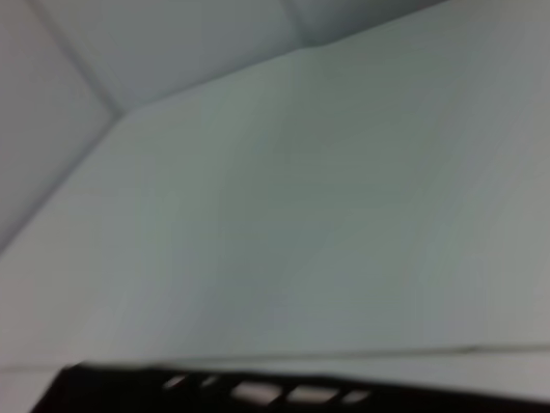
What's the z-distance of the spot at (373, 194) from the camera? Roughly 56.5 centimeters.
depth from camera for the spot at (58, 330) Roughly 65.7 centimeters.
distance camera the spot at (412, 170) Roughly 56.2 centimeters.
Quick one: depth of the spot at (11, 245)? Roughly 91.6 centimeters.
